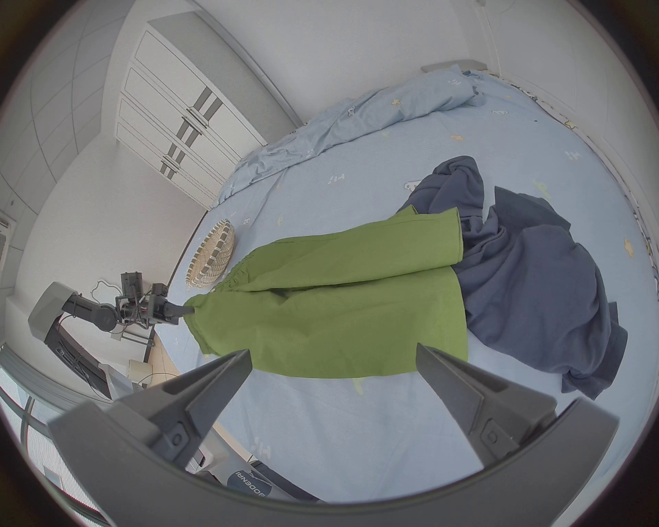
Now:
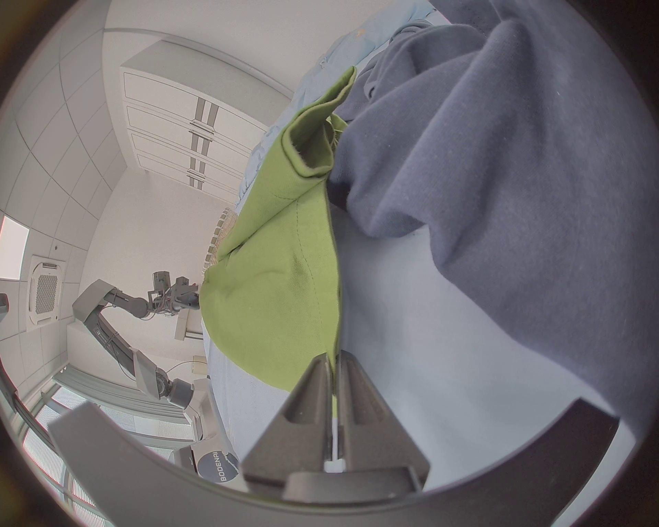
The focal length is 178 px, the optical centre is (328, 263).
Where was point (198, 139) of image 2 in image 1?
[187, 127]
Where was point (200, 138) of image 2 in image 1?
[190, 127]
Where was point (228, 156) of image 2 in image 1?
[212, 155]
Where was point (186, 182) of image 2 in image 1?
[157, 167]
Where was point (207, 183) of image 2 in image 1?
[180, 174]
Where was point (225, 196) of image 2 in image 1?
[194, 193]
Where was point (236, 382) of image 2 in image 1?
[274, 401]
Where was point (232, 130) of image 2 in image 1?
[226, 131]
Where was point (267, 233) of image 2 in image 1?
[375, 294]
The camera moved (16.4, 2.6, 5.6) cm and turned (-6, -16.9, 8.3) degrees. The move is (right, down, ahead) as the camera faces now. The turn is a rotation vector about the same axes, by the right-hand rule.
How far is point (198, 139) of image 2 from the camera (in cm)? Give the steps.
Same point in image 1: (187, 127)
Lens distortion: too large to triangulate
Depth ≈ 117.6 cm
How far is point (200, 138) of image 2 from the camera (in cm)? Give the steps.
Same point in image 1: (190, 127)
Lens distortion: too large to triangulate
Depth ≈ 116.7 cm
